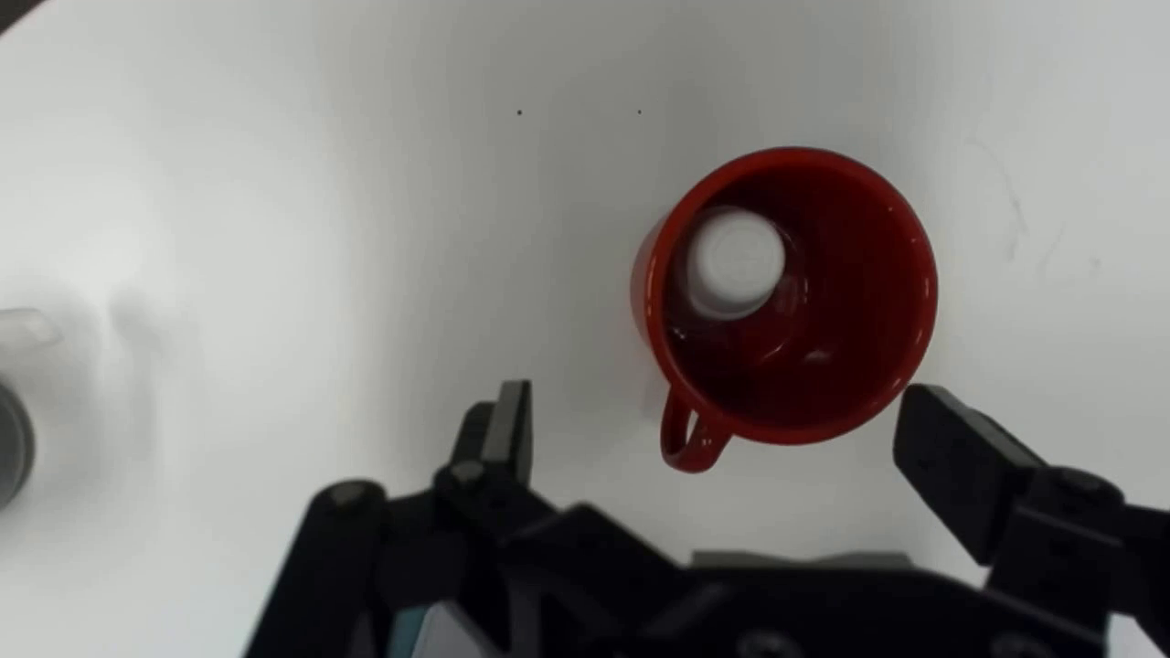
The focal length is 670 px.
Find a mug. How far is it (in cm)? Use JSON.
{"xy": [856, 311], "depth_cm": 22.5}
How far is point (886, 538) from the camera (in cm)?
30.0
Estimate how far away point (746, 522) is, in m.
0.30
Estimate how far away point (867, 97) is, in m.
0.28
